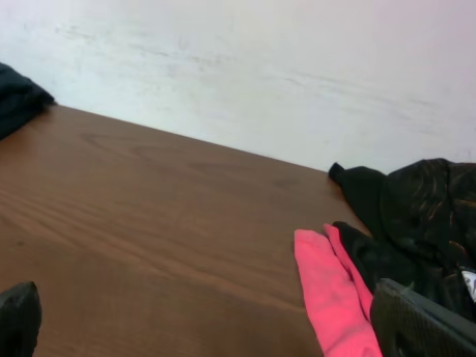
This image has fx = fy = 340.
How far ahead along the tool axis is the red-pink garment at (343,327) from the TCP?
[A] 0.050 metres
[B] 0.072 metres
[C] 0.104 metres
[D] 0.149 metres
D
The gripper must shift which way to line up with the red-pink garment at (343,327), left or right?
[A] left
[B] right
B
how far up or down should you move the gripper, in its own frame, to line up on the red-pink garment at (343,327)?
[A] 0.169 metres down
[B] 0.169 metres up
A
